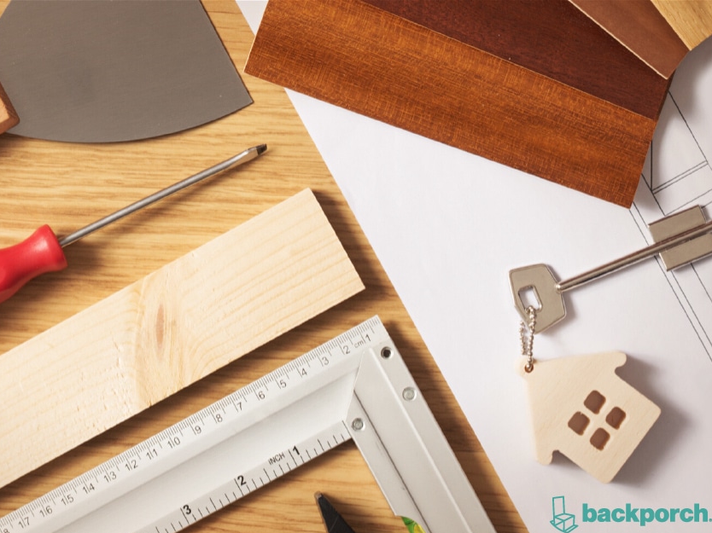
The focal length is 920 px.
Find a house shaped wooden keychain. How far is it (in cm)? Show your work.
Location: (586, 411)
Edges: (520, 358), (633, 448)
Apparent span = √((633 − 520)² + (448 − 358)²) = 144 px
Real span ≈ 6.0 cm
Depth = focal length × real span / apparent span = 920 × 6.0 / 144 = 38.3 cm
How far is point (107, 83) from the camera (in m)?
0.38
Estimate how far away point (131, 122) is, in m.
0.39
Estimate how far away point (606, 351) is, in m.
0.38
